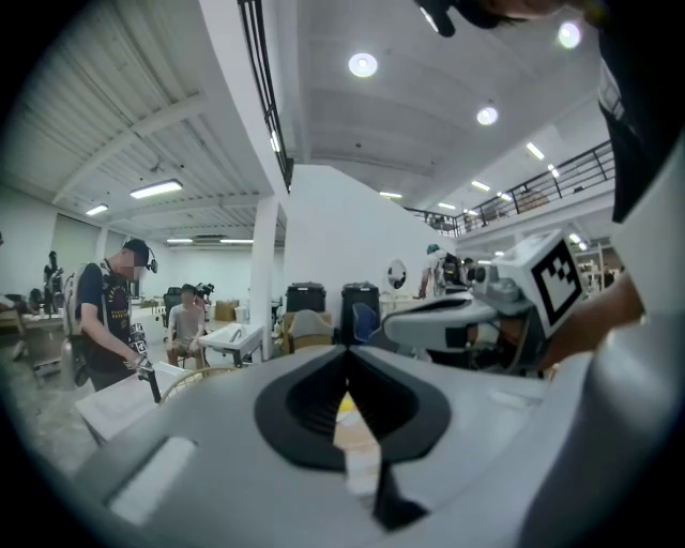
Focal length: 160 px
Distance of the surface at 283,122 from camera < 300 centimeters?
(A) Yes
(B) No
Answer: B
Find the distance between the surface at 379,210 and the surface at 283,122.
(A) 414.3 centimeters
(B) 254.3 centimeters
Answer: A
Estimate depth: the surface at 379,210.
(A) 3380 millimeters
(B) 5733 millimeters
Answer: A
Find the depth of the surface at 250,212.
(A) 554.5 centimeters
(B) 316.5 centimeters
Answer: B
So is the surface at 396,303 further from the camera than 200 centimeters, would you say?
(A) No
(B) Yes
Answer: B
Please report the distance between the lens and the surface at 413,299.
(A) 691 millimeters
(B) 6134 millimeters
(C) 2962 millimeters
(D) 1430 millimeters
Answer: C
